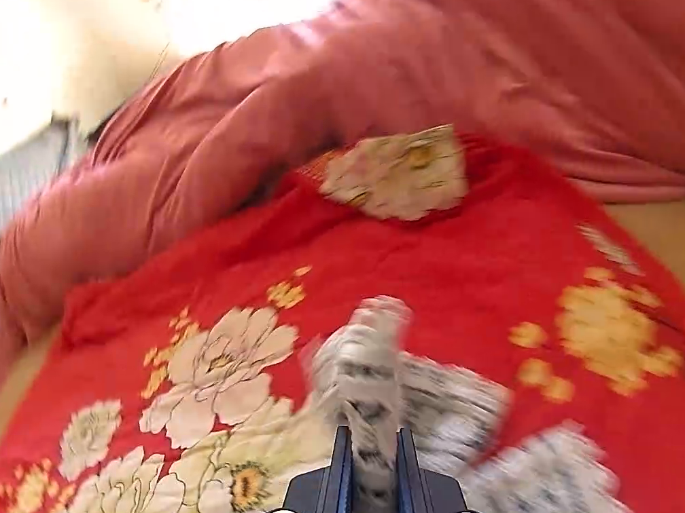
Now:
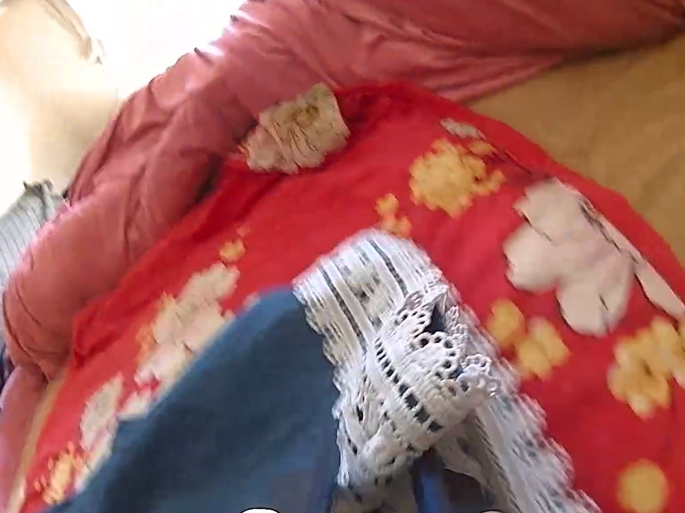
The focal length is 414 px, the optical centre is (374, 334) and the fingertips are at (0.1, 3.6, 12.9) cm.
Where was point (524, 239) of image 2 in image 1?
out of view
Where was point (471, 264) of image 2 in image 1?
[657, 504]
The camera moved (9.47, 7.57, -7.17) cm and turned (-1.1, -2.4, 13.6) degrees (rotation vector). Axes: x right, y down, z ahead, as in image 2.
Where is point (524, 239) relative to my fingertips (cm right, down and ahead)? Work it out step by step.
Same point in image 1: out of view, so can't triangulate
Estimated depth: about 19.4 cm
Right of the camera: about 7.5 cm
Down from the camera: about -4.8 cm
Offset = (right, down, depth) - fingertips = (7.5, -4.8, 19.4) - (0.1, 3.6, 12.9) = (7.4, -8.4, 6.5) cm
Would the fingertips close on that exact spot? no
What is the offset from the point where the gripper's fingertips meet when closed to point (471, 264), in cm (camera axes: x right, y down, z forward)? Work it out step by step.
Same point in image 1: (657, 504)
Lens distortion: too large to triangulate
Estimated depth: about 20.8 cm
Right of the camera: about 5.0 cm
Down from the camera: about -3.6 cm
Offset = (right, down, depth) - fingertips = (5.0, -3.6, 20.8) - (0.1, 3.6, 12.9) = (4.9, -7.2, 7.9) cm
Would the fingertips close on that exact spot? no
